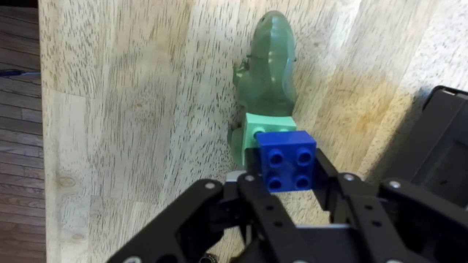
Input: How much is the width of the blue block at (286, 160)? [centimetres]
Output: about 2.9 centimetres
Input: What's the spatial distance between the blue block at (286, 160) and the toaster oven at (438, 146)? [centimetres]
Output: about 14.8 centimetres
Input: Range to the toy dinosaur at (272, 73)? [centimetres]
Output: about 17.6 centimetres
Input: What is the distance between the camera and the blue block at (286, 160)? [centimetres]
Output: about 14.8 centimetres
